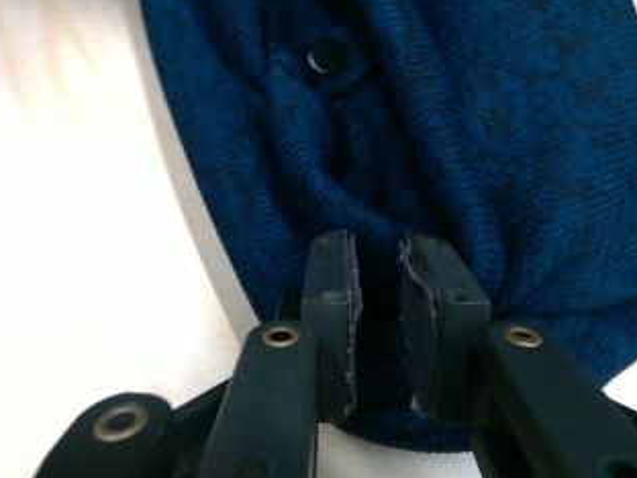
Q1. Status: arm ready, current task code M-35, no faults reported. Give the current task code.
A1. M-35

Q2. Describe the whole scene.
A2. A dark blue knit garment with a dark button lies bunched up on a pale surface. Two black gripper fingers with worn inner pads reach in from the bottom of the view, over the fabric.

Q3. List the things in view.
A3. Blue knit garment, dark button, black gripper, pale surface

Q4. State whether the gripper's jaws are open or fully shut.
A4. Open

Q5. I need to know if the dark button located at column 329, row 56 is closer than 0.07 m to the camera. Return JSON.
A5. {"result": false}

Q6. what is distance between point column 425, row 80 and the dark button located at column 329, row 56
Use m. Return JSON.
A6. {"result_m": 0.028}

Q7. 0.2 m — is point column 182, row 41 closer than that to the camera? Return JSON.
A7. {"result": true}

